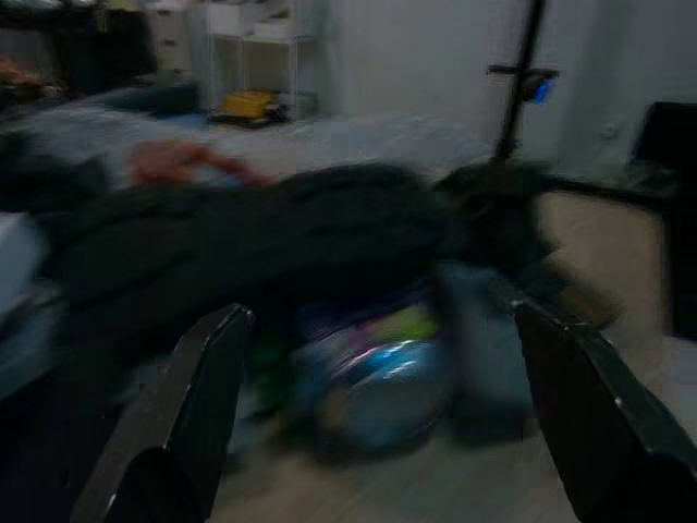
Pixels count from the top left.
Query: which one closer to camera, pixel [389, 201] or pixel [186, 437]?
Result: pixel [186, 437]
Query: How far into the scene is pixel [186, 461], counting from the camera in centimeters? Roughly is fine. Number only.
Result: 7
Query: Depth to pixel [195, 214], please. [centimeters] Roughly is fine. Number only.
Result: 23
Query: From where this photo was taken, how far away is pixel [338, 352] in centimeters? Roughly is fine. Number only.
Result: 21
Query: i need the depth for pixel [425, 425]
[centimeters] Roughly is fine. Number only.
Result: 22
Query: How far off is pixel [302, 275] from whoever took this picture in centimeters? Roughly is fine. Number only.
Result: 21
